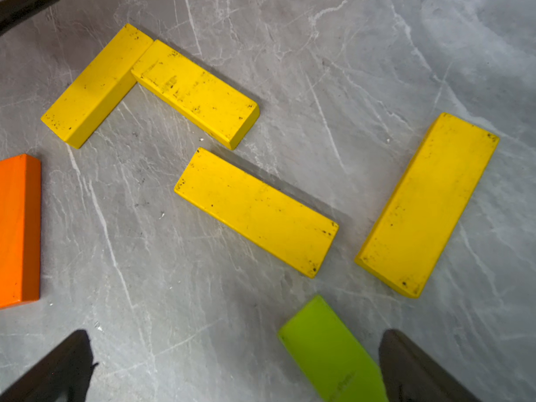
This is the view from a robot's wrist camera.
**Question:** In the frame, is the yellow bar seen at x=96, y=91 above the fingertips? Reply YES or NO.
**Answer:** YES

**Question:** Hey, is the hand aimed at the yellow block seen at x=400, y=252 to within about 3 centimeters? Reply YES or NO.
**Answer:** NO

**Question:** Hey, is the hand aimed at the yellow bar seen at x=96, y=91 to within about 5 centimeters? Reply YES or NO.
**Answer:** NO

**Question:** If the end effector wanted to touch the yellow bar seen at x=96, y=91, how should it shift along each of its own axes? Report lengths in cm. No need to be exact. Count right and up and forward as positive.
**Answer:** [-10, 5, 14]

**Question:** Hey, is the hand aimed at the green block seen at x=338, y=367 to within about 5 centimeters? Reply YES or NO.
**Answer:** NO

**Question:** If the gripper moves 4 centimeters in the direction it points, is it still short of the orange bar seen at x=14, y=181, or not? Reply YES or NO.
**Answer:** YES

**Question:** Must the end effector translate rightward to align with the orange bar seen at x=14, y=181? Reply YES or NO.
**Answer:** NO

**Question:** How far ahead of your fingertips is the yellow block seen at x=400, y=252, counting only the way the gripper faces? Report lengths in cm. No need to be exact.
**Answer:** 5

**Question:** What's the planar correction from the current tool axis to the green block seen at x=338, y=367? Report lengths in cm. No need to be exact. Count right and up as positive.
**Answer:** [5, -5]

